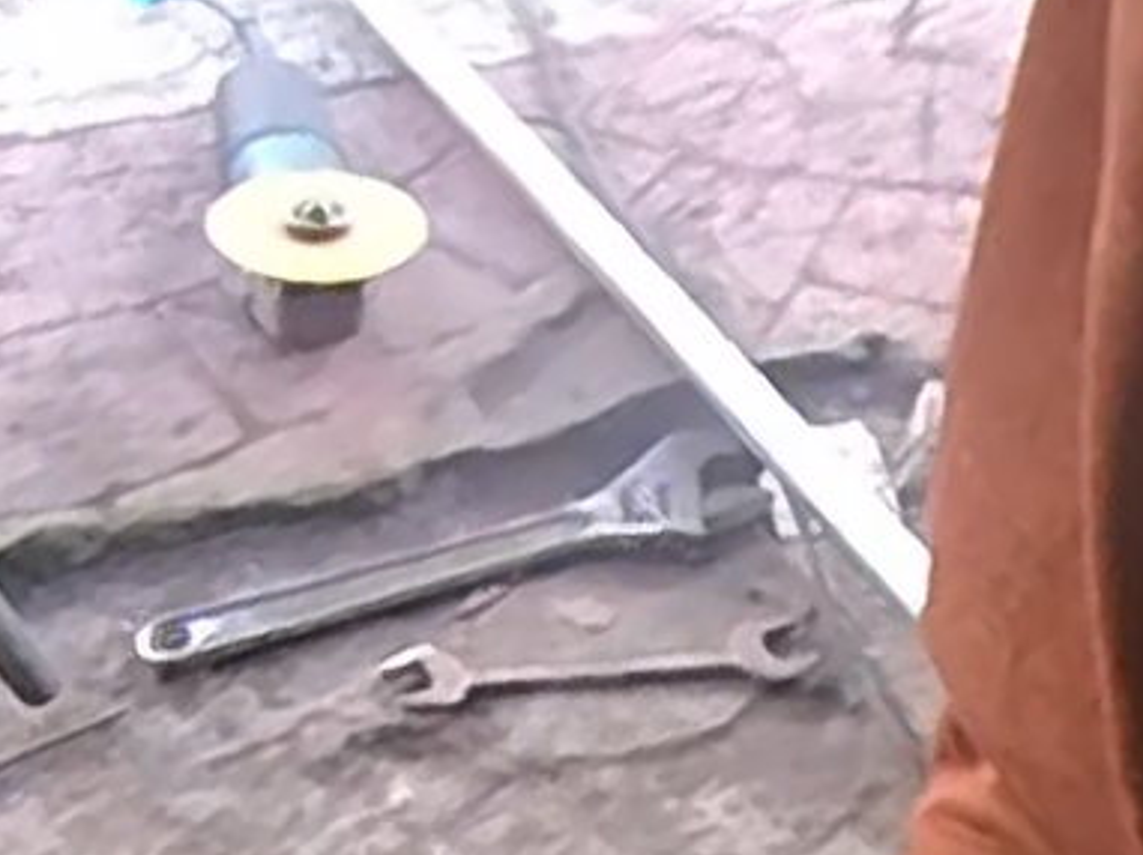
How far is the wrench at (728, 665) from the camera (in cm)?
89.5
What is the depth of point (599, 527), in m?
0.943
